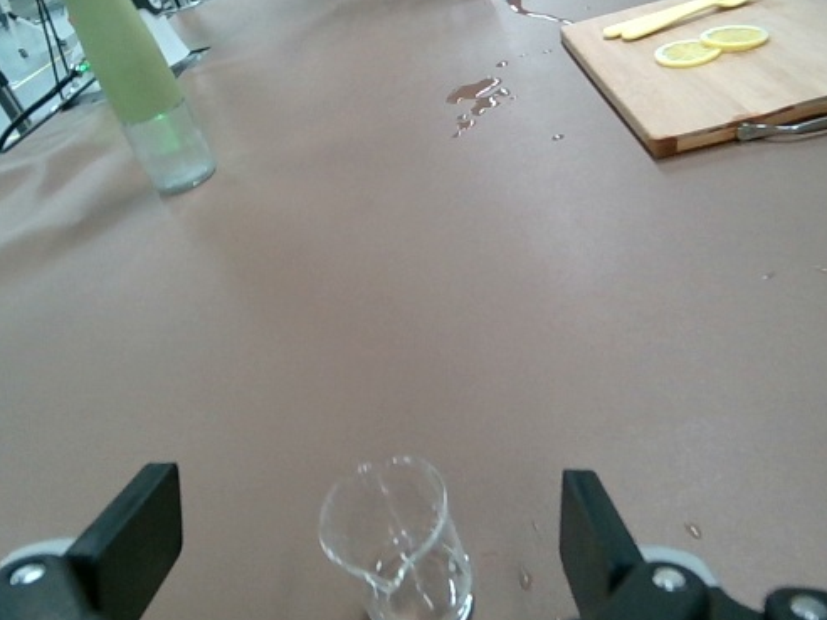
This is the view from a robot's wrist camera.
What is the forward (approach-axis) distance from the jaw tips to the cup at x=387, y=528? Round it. approx. 12 cm
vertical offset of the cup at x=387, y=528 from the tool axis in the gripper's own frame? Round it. down: 8 cm
